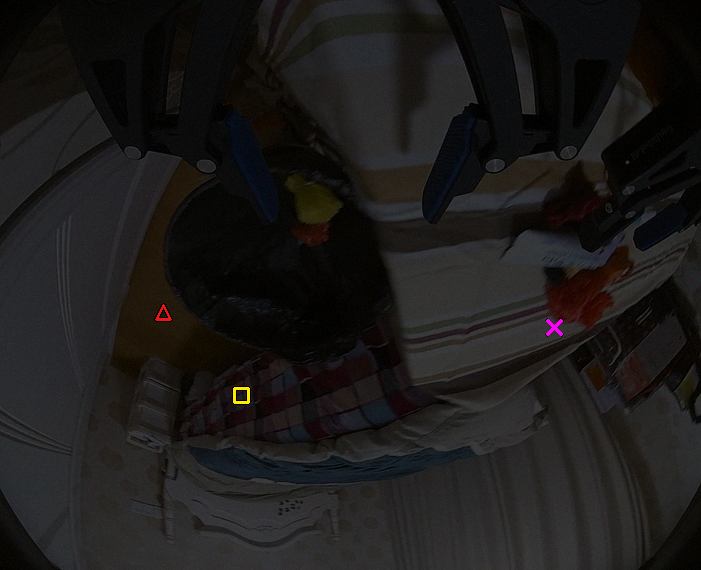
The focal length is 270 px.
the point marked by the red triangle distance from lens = 43.1 inches
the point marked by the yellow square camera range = 36.4 inches
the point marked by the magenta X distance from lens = 11.9 inches
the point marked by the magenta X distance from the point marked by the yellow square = 39.7 inches
